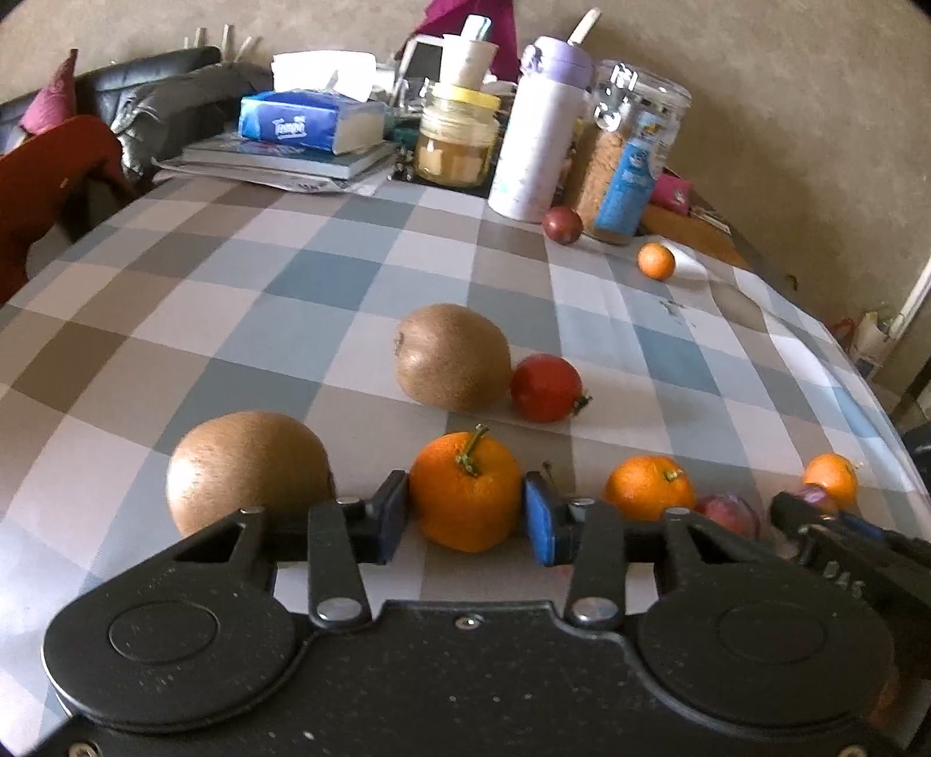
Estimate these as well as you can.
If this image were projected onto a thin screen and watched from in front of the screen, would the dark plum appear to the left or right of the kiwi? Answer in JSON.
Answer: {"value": "right"}
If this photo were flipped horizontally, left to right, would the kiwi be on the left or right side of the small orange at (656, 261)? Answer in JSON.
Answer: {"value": "right"}
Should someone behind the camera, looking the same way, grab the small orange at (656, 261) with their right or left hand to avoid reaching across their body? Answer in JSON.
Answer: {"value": "right"}
